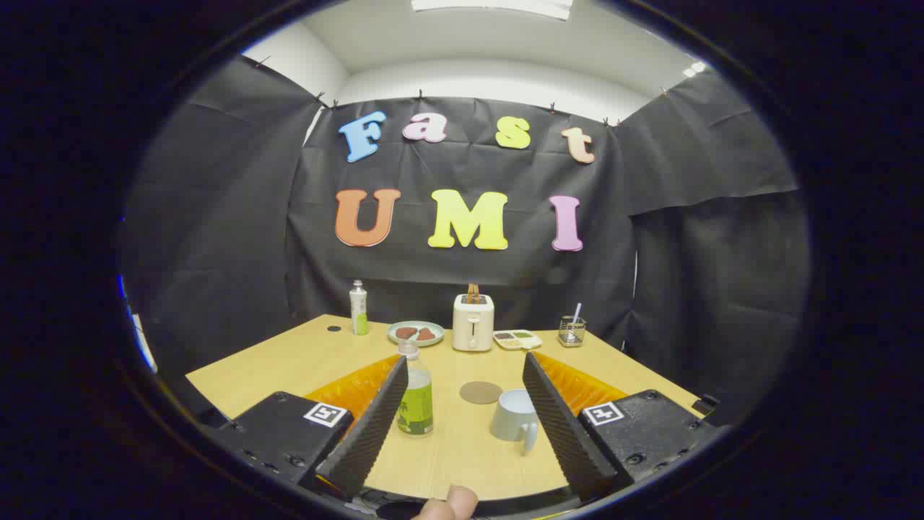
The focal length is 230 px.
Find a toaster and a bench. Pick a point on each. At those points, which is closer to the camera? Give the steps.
Toaster: at (472, 322), depth ~ 66.1 cm
Bench: at (289, 361), depth ~ 40.8 cm
Depths: 40.8 < 66.1
Answer: bench
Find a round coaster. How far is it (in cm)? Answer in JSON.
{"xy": [481, 392], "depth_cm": 43.0}
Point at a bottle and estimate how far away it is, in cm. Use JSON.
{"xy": [415, 393], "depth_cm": 24.3}
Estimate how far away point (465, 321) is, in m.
0.66
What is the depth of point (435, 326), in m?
0.84
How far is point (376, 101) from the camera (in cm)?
96.6
